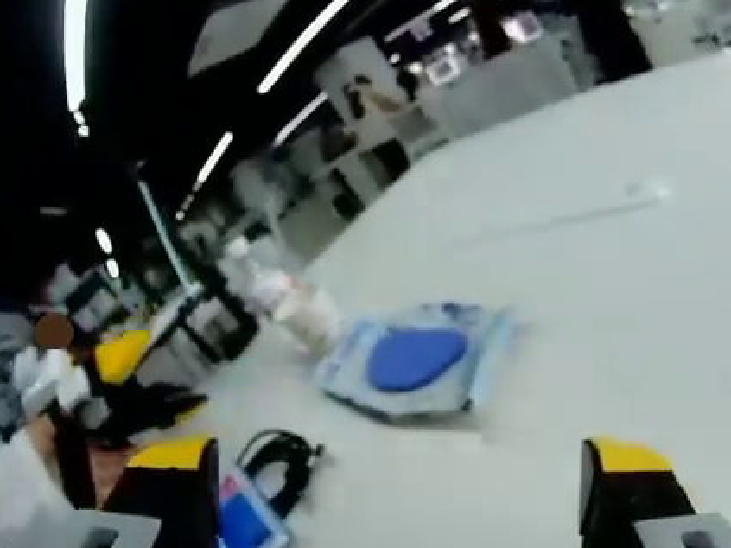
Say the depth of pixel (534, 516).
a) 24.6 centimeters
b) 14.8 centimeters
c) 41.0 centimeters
b)
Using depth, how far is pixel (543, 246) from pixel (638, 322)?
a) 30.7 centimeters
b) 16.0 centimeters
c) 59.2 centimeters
b)
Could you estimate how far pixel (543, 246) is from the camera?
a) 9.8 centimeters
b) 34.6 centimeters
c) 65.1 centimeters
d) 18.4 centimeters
b)
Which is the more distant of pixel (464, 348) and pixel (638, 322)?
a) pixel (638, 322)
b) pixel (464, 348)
b)
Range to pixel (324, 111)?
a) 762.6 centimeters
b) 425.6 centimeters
b)
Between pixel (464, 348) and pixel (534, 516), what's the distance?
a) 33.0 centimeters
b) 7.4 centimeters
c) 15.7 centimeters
c)
